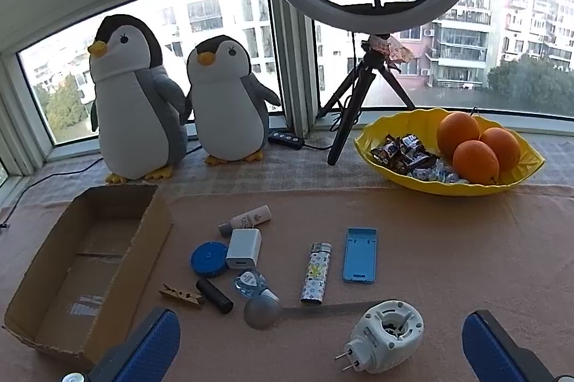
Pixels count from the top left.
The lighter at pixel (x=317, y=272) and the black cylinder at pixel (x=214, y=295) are 11.9 centimeters apart.
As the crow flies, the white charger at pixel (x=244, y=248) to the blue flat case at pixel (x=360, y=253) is 14.0 centimeters.
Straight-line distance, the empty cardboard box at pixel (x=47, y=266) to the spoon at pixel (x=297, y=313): 36.6 centimeters.
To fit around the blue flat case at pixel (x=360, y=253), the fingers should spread 3.9 centimeters.
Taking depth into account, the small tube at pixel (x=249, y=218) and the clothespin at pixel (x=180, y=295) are 13.7 centimeters apart.
